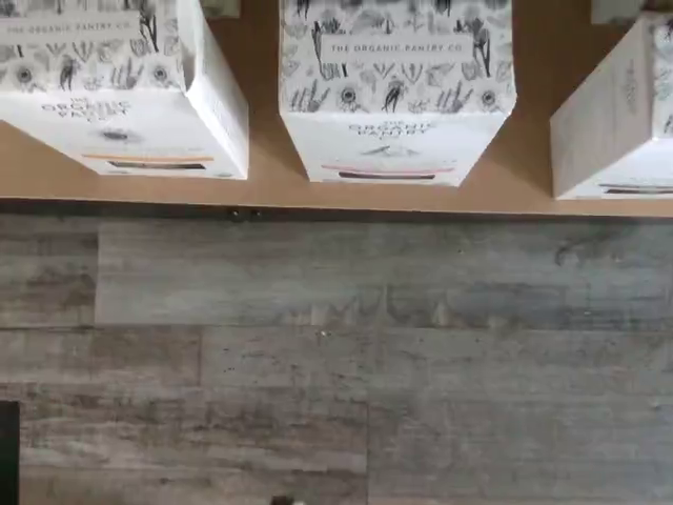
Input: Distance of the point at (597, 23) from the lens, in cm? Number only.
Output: 51.2
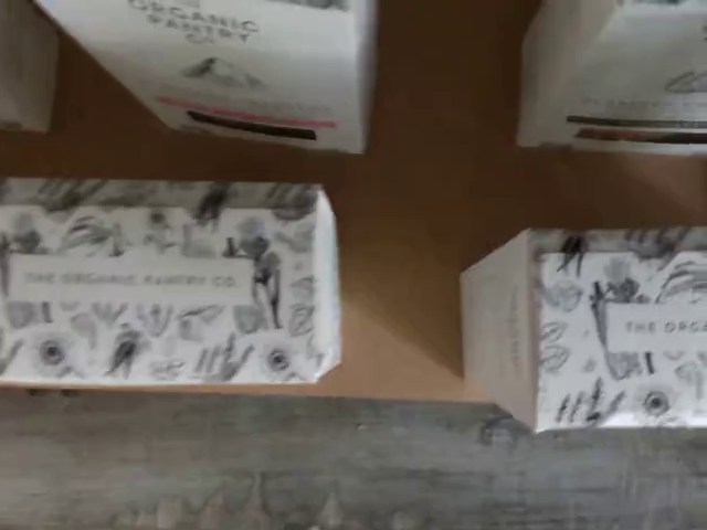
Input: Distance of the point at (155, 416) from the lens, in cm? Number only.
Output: 45.8
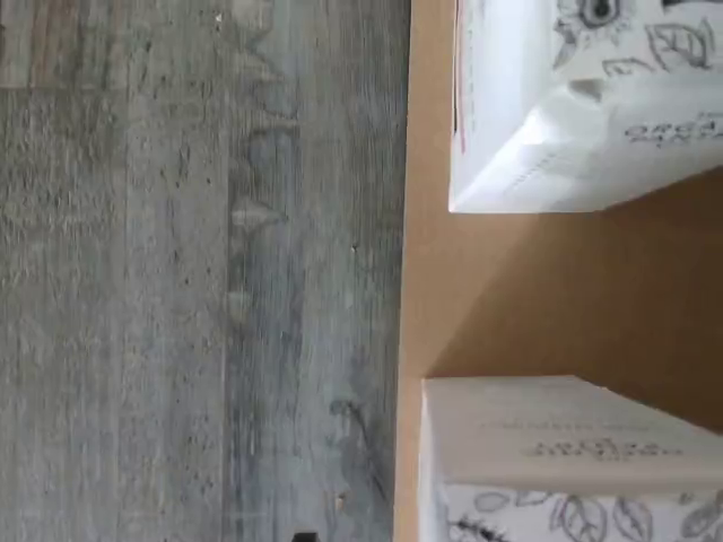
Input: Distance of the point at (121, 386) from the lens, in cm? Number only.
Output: 36.8
